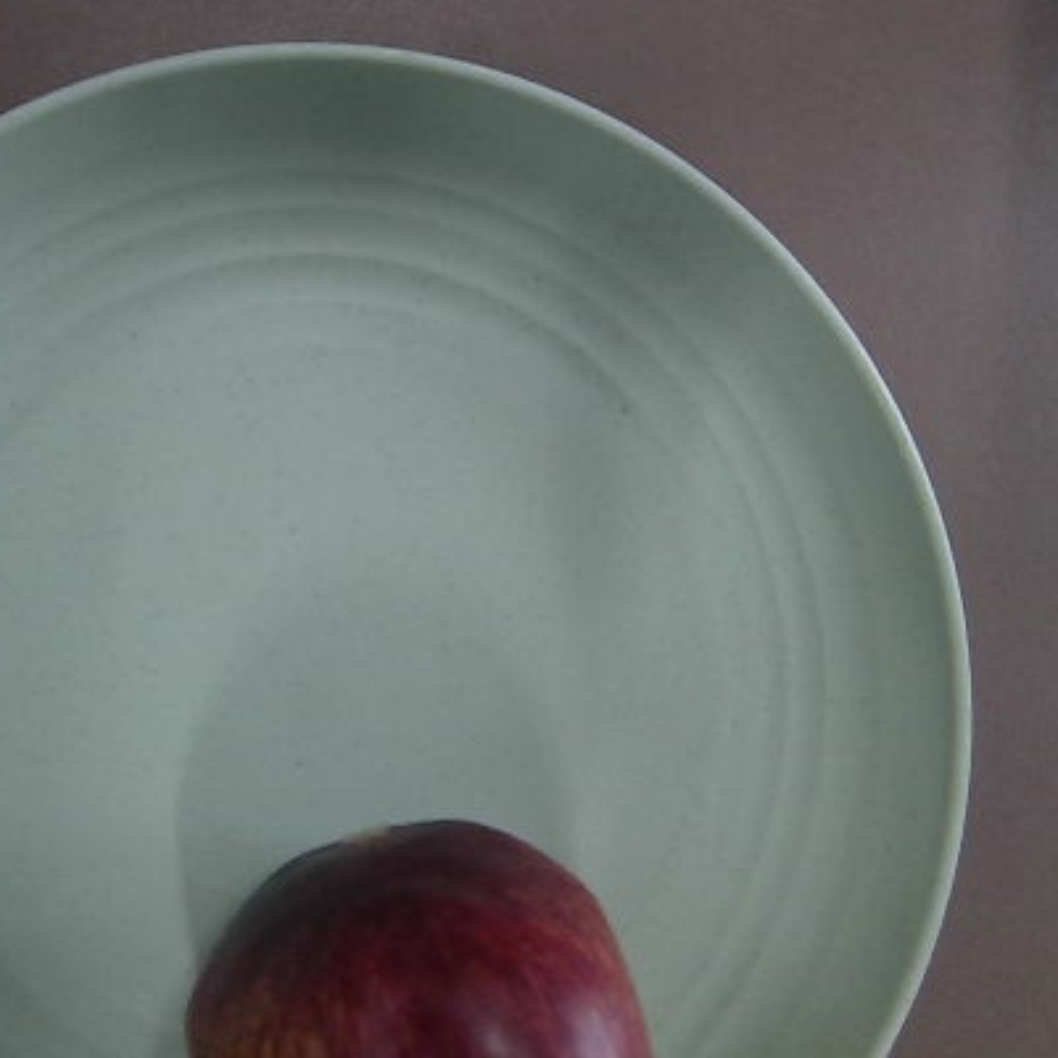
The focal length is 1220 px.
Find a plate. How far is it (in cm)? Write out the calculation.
Pixel: (291, 449)
Endpoints: (288, 46), (288, 853)
Size in pixels = 853 - 46 = 807 px
Real size: about 14.4 cm
Depth = focal length * real size / size in pixels = 1220 * 14.4 / 807 = 21.8 cm
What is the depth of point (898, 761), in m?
0.222
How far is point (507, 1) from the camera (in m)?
0.244
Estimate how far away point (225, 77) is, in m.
0.206
